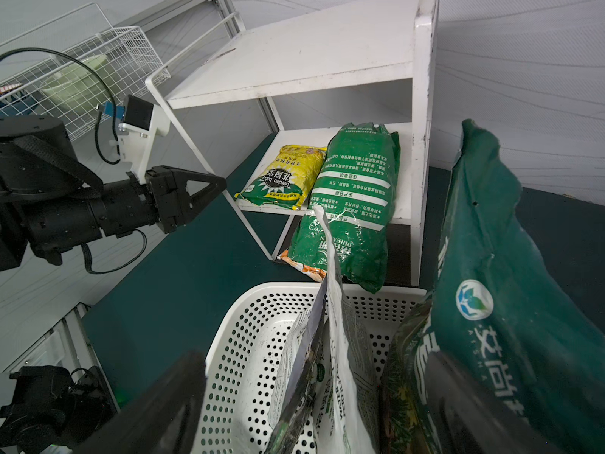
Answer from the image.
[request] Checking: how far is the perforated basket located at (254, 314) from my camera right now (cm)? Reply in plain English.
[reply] It's about 44.8 cm away.
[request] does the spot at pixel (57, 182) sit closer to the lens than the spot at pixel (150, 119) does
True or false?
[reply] true
